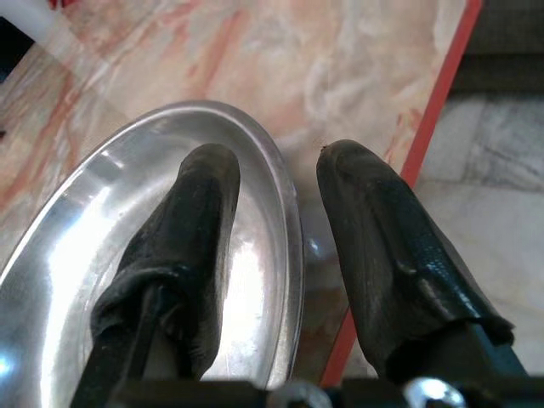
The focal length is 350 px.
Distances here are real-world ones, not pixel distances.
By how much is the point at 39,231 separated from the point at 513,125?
1.009 m

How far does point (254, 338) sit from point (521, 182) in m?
0.910

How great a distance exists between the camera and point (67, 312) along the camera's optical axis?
0.196 meters

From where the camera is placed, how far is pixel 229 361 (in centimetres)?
13.7

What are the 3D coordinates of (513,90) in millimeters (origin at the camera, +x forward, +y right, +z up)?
(825, 584, 261)

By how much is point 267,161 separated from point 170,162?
0.288 feet

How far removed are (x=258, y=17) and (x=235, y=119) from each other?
15.1cm

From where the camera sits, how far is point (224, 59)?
0.861ft

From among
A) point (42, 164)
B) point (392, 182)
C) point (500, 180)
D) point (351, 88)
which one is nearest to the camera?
point (392, 182)

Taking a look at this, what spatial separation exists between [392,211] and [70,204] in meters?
0.206

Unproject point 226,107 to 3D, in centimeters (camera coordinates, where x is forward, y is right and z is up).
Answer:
(15.9, -2.1, 4.2)

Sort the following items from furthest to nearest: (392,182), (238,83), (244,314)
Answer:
(238,83)
(244,314)
(392,182)

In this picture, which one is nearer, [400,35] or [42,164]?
[400,35]

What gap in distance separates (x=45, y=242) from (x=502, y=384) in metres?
0.228

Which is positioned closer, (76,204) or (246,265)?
(246,265)

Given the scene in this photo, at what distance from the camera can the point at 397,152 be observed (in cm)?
15.0

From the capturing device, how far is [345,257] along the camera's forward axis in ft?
0.260

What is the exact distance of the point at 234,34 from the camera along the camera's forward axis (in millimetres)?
270

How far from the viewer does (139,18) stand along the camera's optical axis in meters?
0.425

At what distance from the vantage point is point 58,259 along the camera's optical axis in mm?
206

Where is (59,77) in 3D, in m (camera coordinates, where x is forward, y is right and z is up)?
(0.496, -0.308, 0.176)

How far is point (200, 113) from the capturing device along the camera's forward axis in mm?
169

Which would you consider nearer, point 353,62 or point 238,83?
point 353,62
